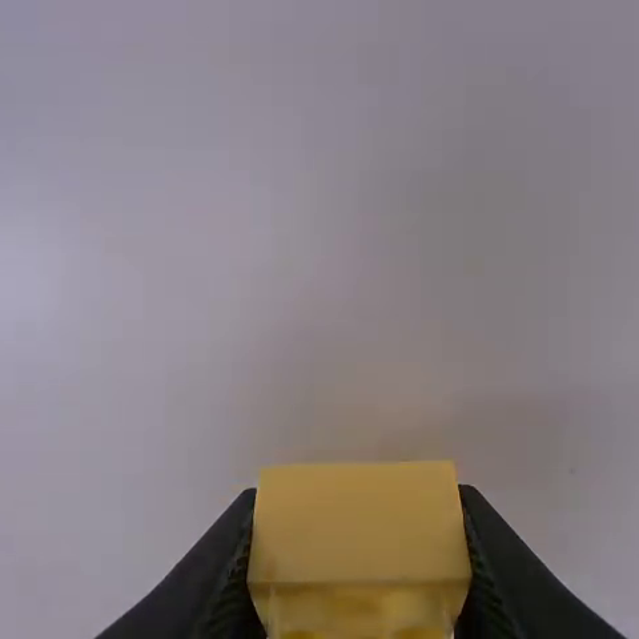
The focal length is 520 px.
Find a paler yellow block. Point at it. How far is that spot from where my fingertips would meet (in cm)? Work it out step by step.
Where the fingertips would meet: pixel (362, 517), depth ≈ 9.5 cm
Paler yellow block: pixel (358, 549), depth ≈ 7.6 cm
Forward = object depth - fingertip depth = 7.6 - 9.5 = -1.9 cm
Right of the fingertips ≈ -0.1 cm
Down from the fingertips ≈ -0.2 cm
Straight-line distance = sqrt(forward^2 + right^2 + down^2) = sqrt((-1.9)^2 + (-0.1)^2 + (-0.2)^2) = 1.9 cm
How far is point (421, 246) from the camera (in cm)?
10.3
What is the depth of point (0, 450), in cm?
12.0
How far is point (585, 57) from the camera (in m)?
0.094
